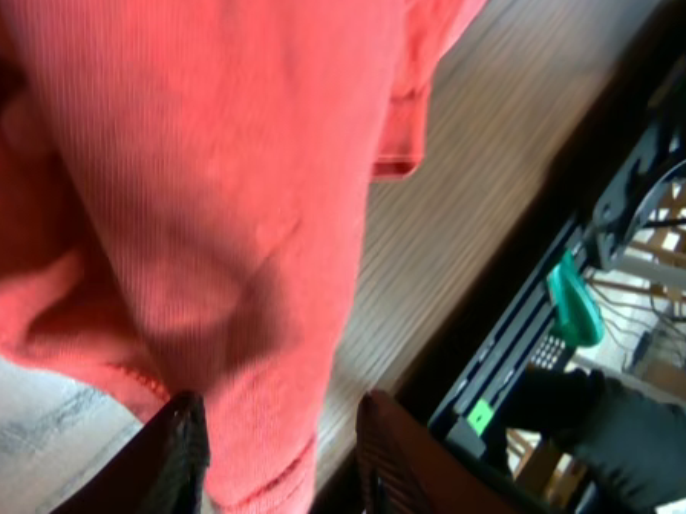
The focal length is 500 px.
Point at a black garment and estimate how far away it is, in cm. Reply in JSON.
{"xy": [653, 452], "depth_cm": 79.2}
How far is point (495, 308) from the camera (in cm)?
25.6
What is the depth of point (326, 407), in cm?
21.8
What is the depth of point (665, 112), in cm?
28.3
